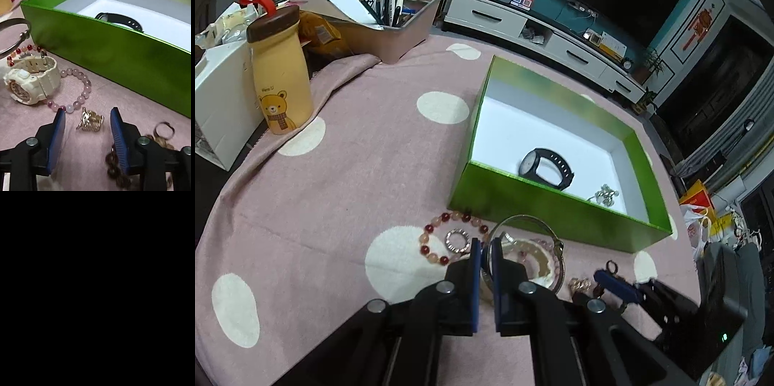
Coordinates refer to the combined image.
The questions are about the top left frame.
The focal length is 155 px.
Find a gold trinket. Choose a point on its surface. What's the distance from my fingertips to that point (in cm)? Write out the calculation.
Where the fingertips would meet: at (89, 115), depth: about 12.9 cm
Gold trinket: at (91, 123), depth: about 13.2 cm
Forward = object depth - fingertip depth = 13.2 - 12.9 = 0.3 cm
Right of the fingertips: about 0.1 cm
Down from the fingertips: about 0.8 cm
Distance = sqrt(forward^2 + right^2 + down^2) = sqrt(0.3^2 + 0.1^2 + 0.8^2) = 0.9 cm
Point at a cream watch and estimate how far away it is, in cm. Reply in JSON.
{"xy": [30, 83], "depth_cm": 13.5}
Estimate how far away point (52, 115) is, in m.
0.15
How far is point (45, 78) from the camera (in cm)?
14.5
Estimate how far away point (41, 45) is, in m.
0.21
